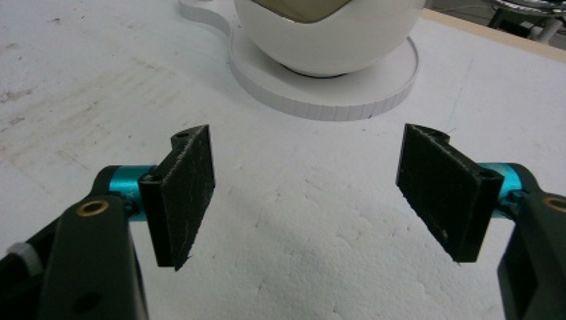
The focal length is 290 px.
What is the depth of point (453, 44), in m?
0.29
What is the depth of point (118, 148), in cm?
19.3
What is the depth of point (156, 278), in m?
0.14
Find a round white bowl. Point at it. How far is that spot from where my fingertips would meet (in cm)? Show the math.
Where the fingertips would meet: at (305, 176), depth ≈ 11.2 cm
Round white bowl: at (325, 48), depth ≈ 18.0 cm
Forward = object depth − fingertip depth = 18.0 − 11.2 = 6.8 cm
Right of the fingertips ≈ 1.8 cm
Down from the fingertips ≈ -7.5 cm
Straight-line distance = √(forward² + right² + down²) = √(6.8² + 1.8² + (-7.5)²) = 10.3 cm
